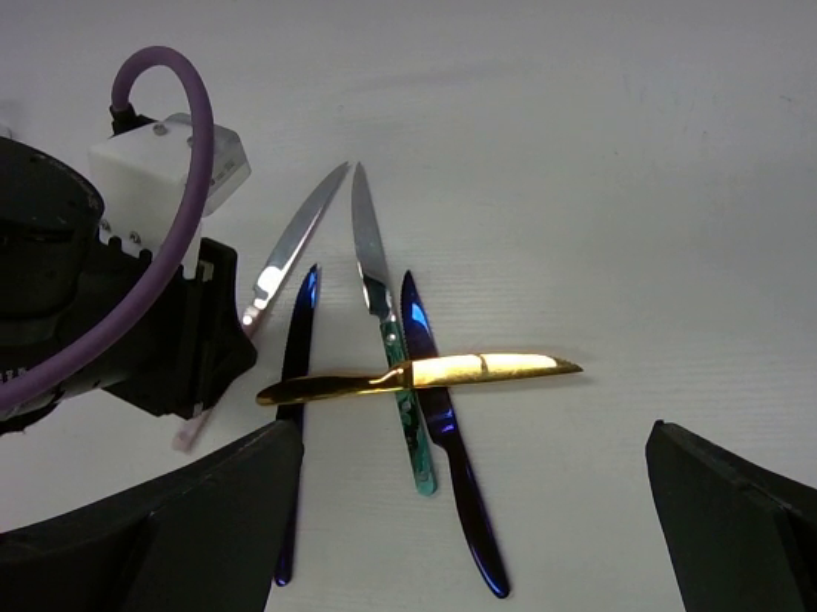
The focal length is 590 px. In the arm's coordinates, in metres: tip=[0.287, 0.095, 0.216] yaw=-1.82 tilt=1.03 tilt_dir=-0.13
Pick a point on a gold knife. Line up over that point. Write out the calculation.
Gold knife: at (430, 374)
Going straight down, the gripper lands at: (542, 444)
Offset right in the picture ~ -0.069 m
Offset up in the picture ~ 0.044 m
Picture right, in the arm's axes = (cos(yaw), sin(yaw)) = (cos(-1.82), sin(-1.82)) = (-0.247, -0.969)
Picture up, in the arm's axes = (-sin(yaw), cos(yaw)) = (0.969, -0.247)
Move = offset right * picture right + offset up * picture up = -0.069 * (-0.247, -0.969) + 0.044 * (0.969, -0.247) = (0.060, 0.056) m
Goal = tip + move = (0.287, 0.095) + (0.060, 0.056) = (0.347, 0.151) m
Length of the move = sqrt(0.060**2 + 0.056**2) = 0.082 m
Lined up to begin with (within 0.02 m)? 0.082 >= 0.02, so no
